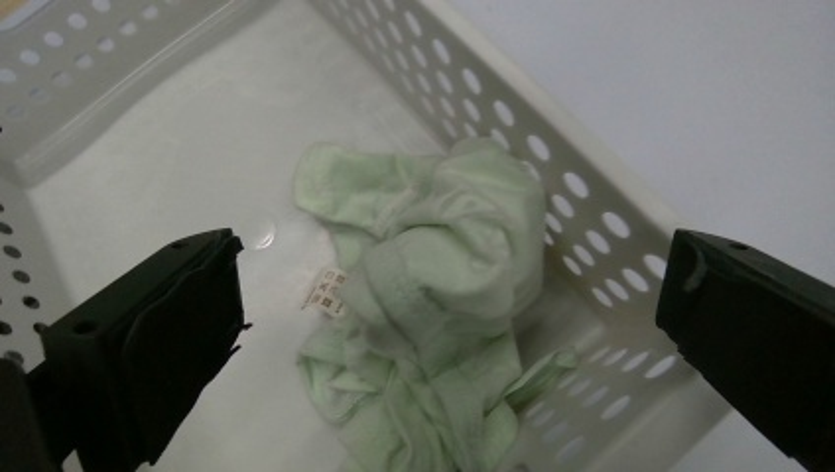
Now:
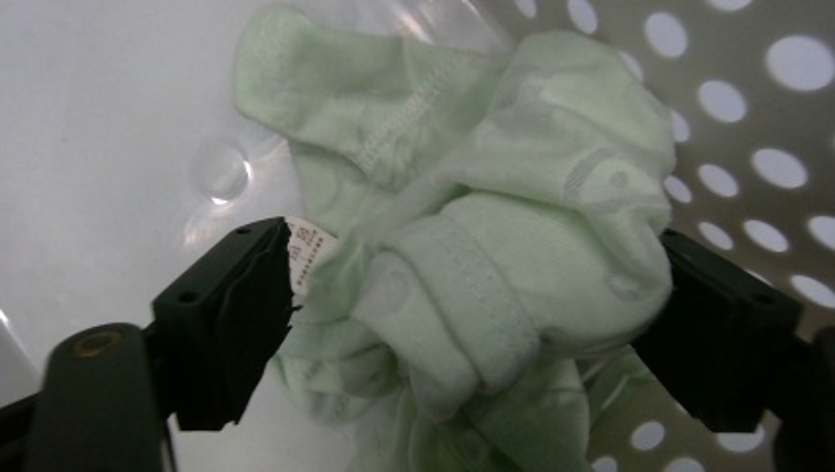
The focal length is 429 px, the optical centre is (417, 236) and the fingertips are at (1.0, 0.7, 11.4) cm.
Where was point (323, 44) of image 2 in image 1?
[348, 161]
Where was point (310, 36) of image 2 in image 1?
[340, 157]
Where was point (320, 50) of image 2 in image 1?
[346, 164]
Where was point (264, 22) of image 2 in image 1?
[312, 152]
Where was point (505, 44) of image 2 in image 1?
[444, 151]
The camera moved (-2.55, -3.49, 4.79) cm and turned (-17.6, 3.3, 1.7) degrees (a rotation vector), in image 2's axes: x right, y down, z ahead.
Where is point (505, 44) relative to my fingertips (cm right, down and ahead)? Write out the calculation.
Match in image 1: (444, 151)
Lens distortion: small
Without the rotation = (444, 151) rotated by (17.6, -3.3, -1.7) degrees = (416, 0)
Shift in x = 416 - 505 = -89 px
Pixels from centre = 416 - 417 = -1 px
Depth = (focal length * move right - pixels from centre * move ahead) / shift = (429 * (-2.55) - (-1) * 4.79) / (-89) = (-1093.95 - (-4.79)) / (-89) = -1089.16 / (-89) = 12.2 cm
Right of the camera = (x - centre x) * depth / focal length = (505 - 417) * 12.2 / 429 = 2.5 cm
Down from the camera = (y - centre y) * depth / focal length = (44 - 236) * 12.2 / 429 = -5.5 cm
From the fingertips = (right, down, depth) - fingertips = (2.5, -5.5, 12.2) - (1.0, 0.7, 11.4) = (1.5, -6.2, 0.8) cm
Is that point where the fingertips would close? no
